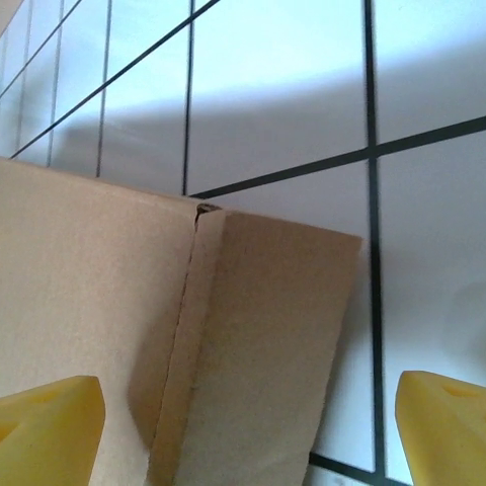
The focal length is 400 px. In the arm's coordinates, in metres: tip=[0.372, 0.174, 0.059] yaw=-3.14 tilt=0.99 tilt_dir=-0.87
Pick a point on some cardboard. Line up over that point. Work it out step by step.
Cardboard: pixel (203, 309)
Going straight down, the gripper lands at: (248, 394)
Error right in the image ~ 0.004 m
Error up in the image ~ 0.019 m
Image right, in the arm's axes = (cos(yaw), sin(yaw)) = (cos(-3.14), sin(-3.14)) = (-1.000, -0.002)
Image up, in the arm's axes = (-sin(yaw), cos(yaw)) = (0.002, -1.000)
Move = error right * image right + error up * image up = 0.004 * (-1.000, -0.002) + 0.019 * (0.002, -1.000) = (-0.004, -0.019) m
New position = tip + move = (0.372, 0.174) + (-0.004, -0.019) = (0.368, 0.155) m
Distance to move = sqrt((-0.004)**2 + (-0.019)**2) = 0.019 m
Lined up before the move (within 0.02 m)? 0.019 < 0.02, so yes
